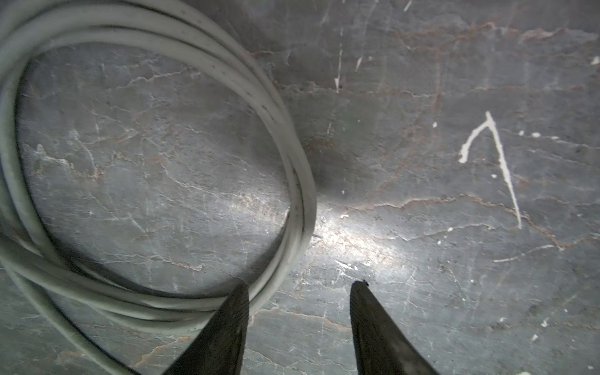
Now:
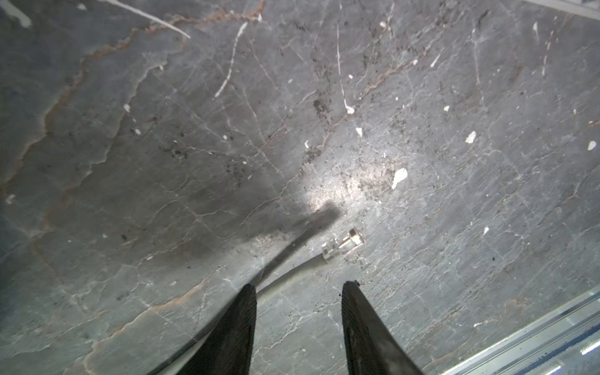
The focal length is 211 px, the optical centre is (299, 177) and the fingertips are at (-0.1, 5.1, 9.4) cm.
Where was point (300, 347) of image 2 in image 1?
out of view
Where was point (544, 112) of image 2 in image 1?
out of view
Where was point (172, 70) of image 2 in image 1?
[492, 233]
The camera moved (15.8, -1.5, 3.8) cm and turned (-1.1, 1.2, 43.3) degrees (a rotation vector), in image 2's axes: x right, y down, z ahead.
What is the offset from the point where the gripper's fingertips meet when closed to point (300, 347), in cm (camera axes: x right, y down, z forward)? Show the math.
Same point in image 1: out of view, so can't triangulate
Estimated depth ≈ 14.8 cm
Right of the camera ≈ 0.1 cm
Down from the camera ≈ 11.2 cm
From the fingertips = (right, down, depth) − fingertips = (0.1, 11.2, 14.8) − (-0.1, 5.1, 9.4) = (0.2, 6.1, 5.4) cm
Between the fingers? no
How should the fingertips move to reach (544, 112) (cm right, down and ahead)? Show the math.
Same point in image 1: out of view, so can't triangulate
Estimated depth ≈ 13.8 cm
Right of the camera ≈ 16.2 cm
Down from the camera ≈ -4.0 cm
From the fingertips = (right, down, depth) − fingertips = (16.2, -4.0, 13.8) − (-0.1, 5.1, 9.4) = (16.3, -9.1, 4.4) cm
Between the fingers? no
